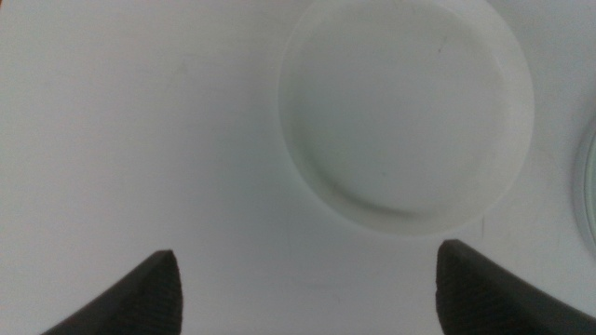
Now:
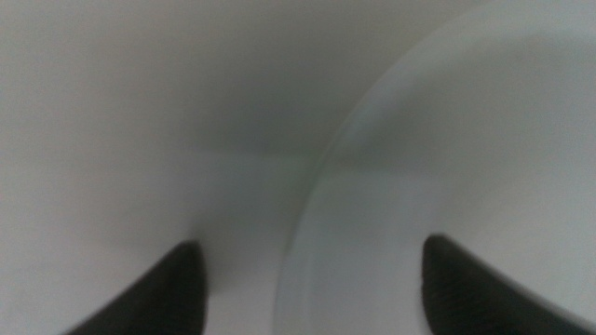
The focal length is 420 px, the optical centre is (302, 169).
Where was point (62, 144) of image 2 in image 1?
[203, 24]
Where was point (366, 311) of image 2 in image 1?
[316, 112]
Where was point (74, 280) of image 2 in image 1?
[199, 74]
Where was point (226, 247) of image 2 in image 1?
[259, 72]
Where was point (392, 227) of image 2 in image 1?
[330, 76]
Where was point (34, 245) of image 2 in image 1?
[187, 58]
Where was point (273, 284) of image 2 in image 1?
[276, 91]
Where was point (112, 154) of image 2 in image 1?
[220, 30]
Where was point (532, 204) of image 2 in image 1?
[397, 78]
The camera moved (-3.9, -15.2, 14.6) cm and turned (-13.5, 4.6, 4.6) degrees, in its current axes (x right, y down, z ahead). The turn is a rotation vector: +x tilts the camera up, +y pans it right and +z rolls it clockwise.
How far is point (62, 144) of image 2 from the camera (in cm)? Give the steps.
Match in image 1: (203, 24)
Lens distortion: small
With the camera's turn undone = (203, 24) rotated by (13.5, -4.6, -4.6) degrees = (135, -93)
Shift in y = -93 − 144 = -237 px
Pixels from centre = -93 − 169 = -262 px
Depth = (focal length × move down − pixels from centre × move ahead) ÷ shift = (420 × (-15.2) − (-262) × 14.6) ÷ (-237) = (-6384 − (-3825.2)) ÷ (-237) = -2558.8 ÷ (-237) = 10.8 cm
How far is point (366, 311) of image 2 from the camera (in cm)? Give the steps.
Match in image 1: (316, 112)
Lens distortion: small
With the camera's turn undone = (316, 112) rotated by (13.5, -4.6, -4.6) degrees = (273, 6)
Shift in y = 6 − 311 = -305 px
Pixels from centre = 6 − 169 = -163 px
Depth = (focal length × move down − pixels from centre × move ahead) ÷ shift = (420 × (-15.2) − (-163) × 14.6) ÷ (-305) = (-6384 − (-2379.8)) ÷ (-305) = -4004.2 ÷ (-305) = 13.1 cm
